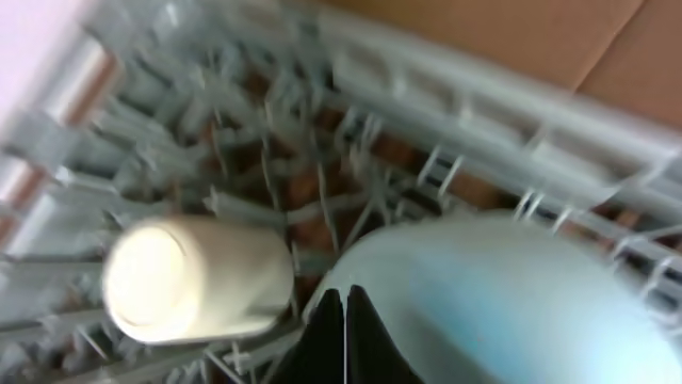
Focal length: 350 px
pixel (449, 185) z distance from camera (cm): 22.7
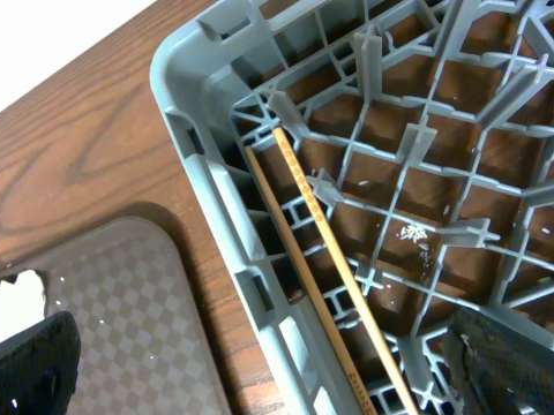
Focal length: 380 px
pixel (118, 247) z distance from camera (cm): 31.3
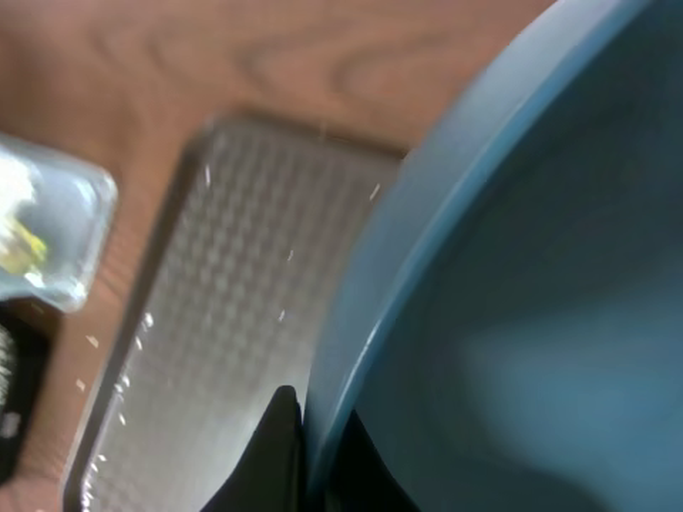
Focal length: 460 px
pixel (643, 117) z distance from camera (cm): 11.4
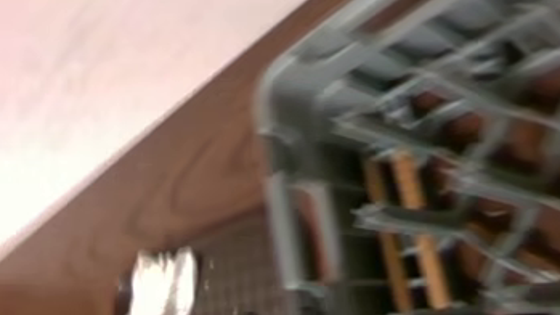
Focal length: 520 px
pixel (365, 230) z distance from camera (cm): 32.9
